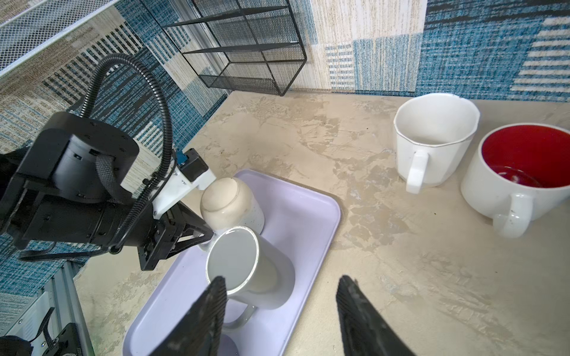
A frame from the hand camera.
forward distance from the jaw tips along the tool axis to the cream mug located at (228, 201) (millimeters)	202
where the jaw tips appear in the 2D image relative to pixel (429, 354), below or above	above
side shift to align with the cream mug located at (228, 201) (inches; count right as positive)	-3
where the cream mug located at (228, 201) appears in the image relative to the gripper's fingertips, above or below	above
